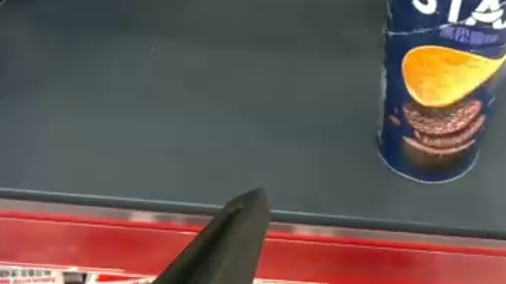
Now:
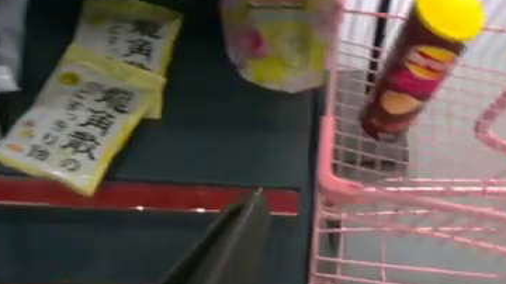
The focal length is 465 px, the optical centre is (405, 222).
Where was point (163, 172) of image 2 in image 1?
out of view
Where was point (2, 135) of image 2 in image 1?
out of view
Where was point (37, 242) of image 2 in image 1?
out of view
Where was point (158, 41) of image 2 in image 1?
hidden
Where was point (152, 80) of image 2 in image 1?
hidden
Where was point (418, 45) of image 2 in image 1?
out of view
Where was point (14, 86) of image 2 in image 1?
hidden
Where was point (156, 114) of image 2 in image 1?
out of view
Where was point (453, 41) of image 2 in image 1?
out of view
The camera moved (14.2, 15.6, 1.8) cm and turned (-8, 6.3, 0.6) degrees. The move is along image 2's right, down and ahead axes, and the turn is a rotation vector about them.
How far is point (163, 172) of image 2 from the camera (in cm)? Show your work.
In image 1: out of view, so can't triangulate
Depth by eye ~ 60.9 cm
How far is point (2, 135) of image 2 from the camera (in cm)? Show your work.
In image 1: out of view, so can't triangulate
Depth by eye ~ 57.9 cm
